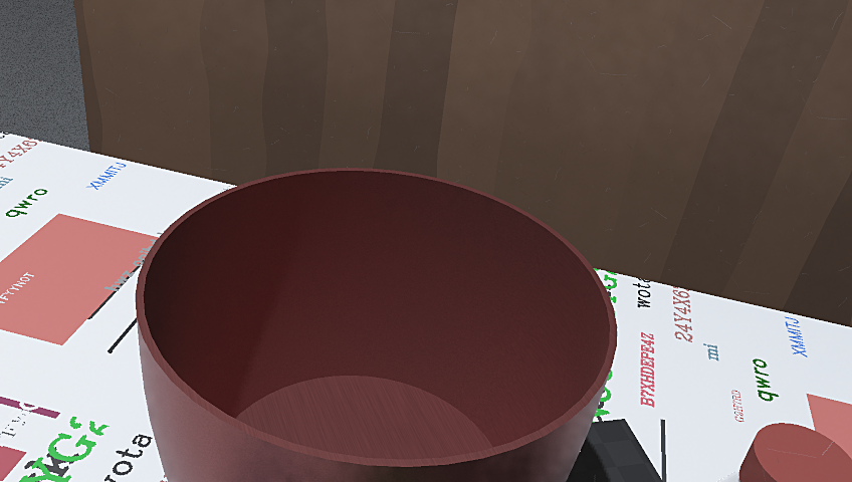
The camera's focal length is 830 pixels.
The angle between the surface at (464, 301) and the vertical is 7°.
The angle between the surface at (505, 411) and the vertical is 17°.
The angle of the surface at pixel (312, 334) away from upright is 15°.
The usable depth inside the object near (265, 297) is 4.2 inches.
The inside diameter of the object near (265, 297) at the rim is 6.5 inches.
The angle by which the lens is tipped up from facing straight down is 57°.
